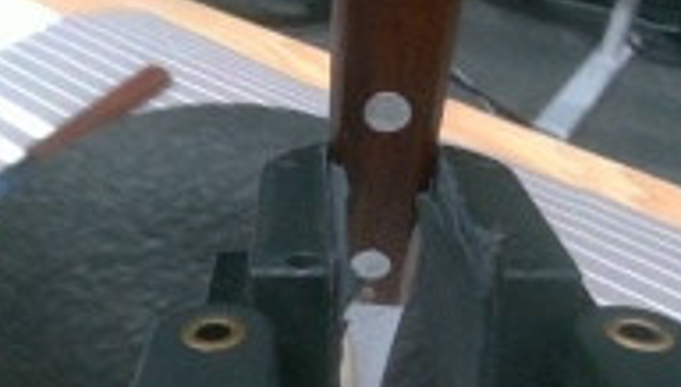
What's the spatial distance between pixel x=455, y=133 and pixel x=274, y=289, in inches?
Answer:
approx. 15.7 inches
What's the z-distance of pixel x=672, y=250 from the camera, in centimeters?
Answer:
approx. 38.4 centimeters
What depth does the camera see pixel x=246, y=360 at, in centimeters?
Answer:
approx. 6.6 centimeters
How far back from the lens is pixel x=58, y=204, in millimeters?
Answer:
approx. 337 millimeters
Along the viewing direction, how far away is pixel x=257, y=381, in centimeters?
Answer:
approx. 6.4 centimeters
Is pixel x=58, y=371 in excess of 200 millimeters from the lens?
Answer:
yes
